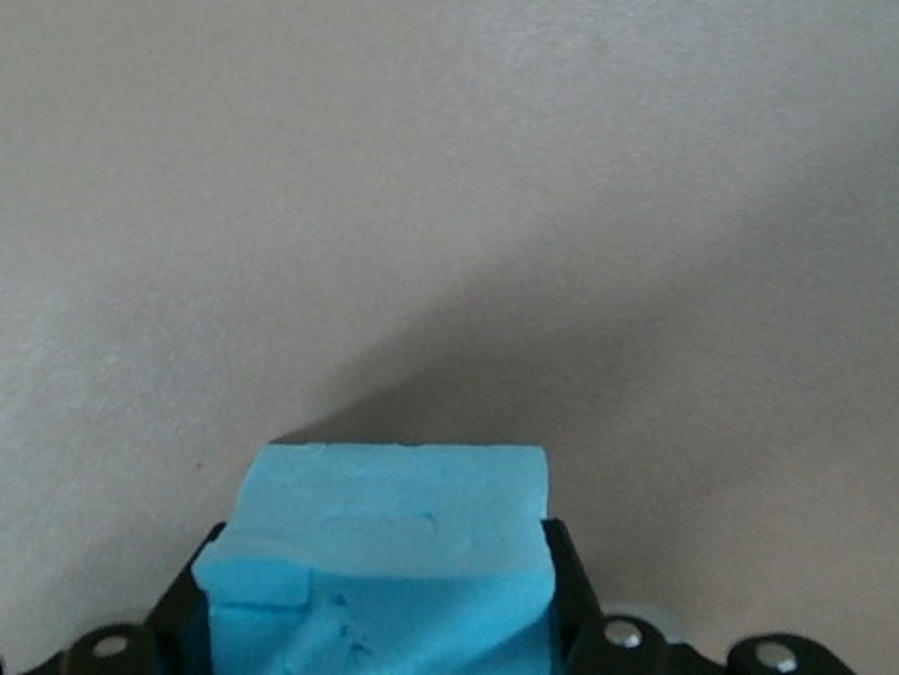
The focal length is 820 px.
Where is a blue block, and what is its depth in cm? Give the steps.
Position in the image: (380, 580)
Edge pixels: (213, 602), (548, 602)
Span in the image = 548 - 213 = 335 px
True span ≈ 5.1 cm
Distance from the camera = focal length · true span / span in the image = 820 · 5.1 / 335 = 12.5 cm
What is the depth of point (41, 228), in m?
0.180
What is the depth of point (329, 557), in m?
0.129
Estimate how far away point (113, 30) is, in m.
0.175
